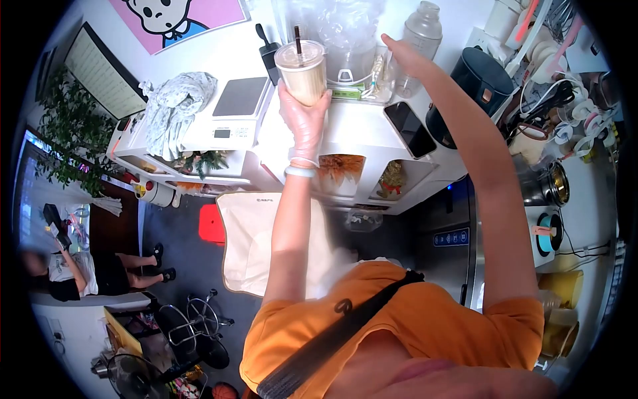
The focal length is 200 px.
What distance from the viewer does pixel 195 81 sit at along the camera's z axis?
490 mm

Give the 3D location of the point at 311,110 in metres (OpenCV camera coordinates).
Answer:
(-0.020, -0.151, 0.361)

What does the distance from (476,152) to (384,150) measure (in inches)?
11.51

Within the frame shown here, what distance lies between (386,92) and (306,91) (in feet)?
0.71

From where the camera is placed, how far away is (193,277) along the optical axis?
1.39 meters

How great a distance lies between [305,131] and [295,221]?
0.17 meters

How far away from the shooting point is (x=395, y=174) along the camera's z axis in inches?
32.79

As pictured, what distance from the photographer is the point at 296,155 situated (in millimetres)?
380

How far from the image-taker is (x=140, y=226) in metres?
1.55

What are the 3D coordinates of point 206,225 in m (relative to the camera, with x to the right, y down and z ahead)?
(-0.760, 0.222, 1.176)

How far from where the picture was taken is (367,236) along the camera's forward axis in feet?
4.38

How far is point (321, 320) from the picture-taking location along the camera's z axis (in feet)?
0.73

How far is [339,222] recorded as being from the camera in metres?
1.04

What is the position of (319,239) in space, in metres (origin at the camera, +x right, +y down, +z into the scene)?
(-0.010, 0.222, 0.927)

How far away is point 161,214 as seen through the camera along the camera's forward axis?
1.55 metres

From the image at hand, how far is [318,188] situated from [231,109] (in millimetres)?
520
